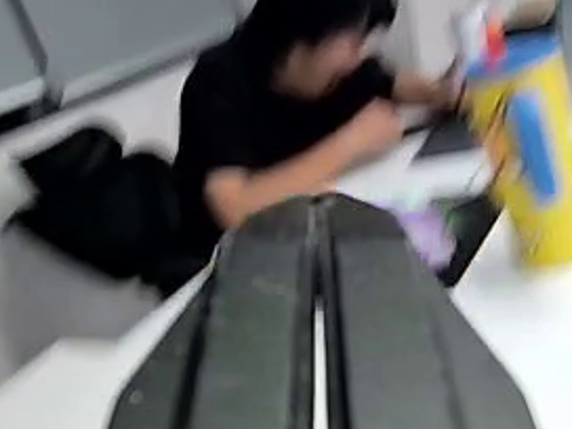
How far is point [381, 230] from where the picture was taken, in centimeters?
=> 8.2 cm
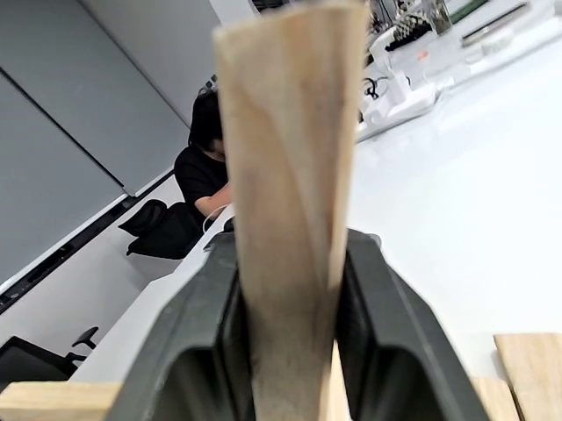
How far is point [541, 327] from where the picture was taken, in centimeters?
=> 18.0 cm
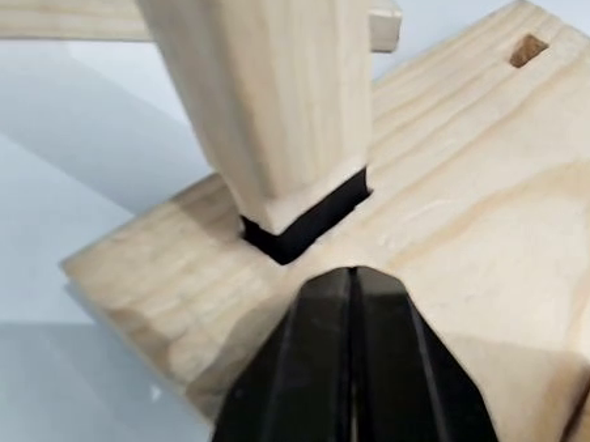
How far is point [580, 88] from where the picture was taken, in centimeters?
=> 15.7 cm
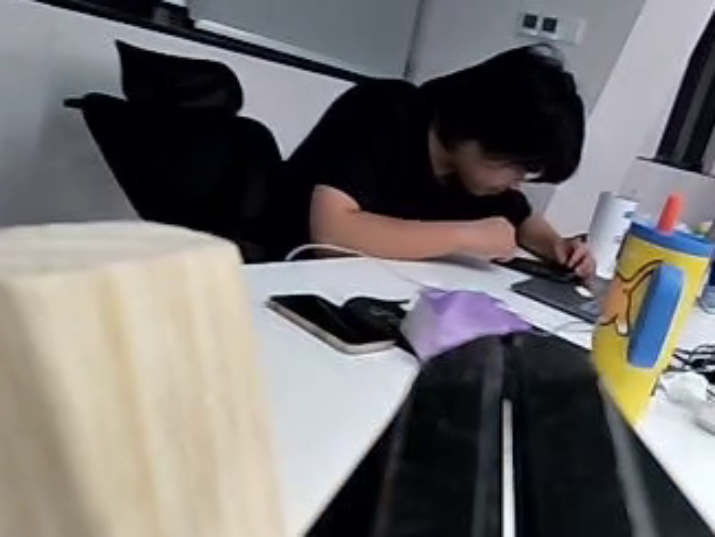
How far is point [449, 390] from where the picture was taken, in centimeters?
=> 7.8 cm
